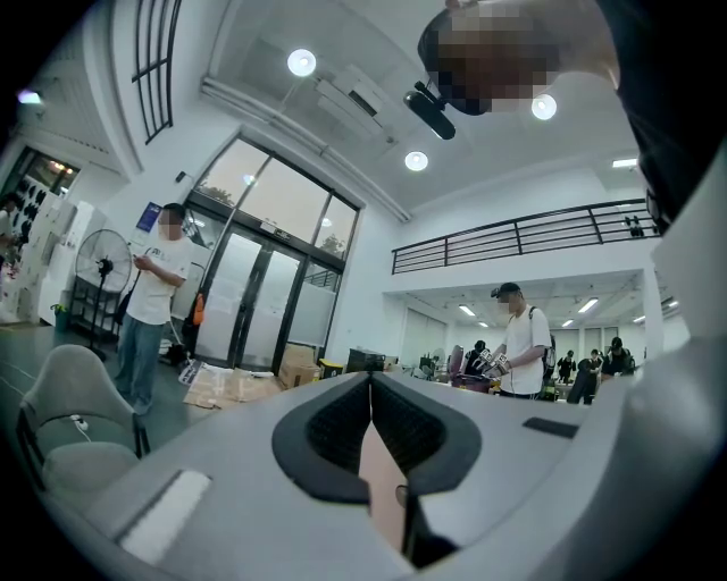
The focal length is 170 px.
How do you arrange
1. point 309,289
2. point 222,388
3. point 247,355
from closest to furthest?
1. point 222,388
2. point 247,355
3. point 309,289

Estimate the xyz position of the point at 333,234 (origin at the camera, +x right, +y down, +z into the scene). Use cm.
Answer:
(-74.4, -125.6, 380.6)

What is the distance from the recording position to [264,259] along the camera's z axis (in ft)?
9.017

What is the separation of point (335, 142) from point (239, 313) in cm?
427.8

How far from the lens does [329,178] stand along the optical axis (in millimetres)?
3469

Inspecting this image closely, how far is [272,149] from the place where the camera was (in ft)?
9.107

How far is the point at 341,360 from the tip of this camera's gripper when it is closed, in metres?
3.587

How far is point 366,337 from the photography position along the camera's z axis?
3824 millimetres

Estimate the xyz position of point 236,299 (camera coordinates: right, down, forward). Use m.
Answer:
(-2.104, 0.168, 2.417)

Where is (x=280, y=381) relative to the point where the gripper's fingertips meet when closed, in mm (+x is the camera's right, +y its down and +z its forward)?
(-1425, 1492, 2353)

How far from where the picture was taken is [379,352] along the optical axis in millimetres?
4075

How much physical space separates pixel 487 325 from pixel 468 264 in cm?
380.7

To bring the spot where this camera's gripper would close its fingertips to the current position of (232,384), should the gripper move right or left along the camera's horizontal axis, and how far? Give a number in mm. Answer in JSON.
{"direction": "left", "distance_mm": 1801}

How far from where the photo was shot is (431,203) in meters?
4.084

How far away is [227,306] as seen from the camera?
2.313 m

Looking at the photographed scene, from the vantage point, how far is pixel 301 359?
2613mm

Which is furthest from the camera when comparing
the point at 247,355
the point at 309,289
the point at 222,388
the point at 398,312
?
the point at 398,312

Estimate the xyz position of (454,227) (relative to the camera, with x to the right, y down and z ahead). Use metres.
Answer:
(1.990, -1.372, 3.463)

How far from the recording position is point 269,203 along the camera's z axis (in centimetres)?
287.2

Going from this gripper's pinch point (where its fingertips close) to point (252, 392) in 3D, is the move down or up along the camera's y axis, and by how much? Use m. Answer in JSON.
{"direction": "down", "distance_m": 1.314}

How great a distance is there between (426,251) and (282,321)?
11.166 feet

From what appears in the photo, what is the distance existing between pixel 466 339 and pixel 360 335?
4.759 meters

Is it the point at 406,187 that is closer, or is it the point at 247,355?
the point at 247,355

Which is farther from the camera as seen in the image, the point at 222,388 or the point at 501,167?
the point at 501,167

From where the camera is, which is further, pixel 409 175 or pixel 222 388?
pixel 409 175

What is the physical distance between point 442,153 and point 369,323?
4.379 metres

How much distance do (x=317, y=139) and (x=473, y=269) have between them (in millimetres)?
3940
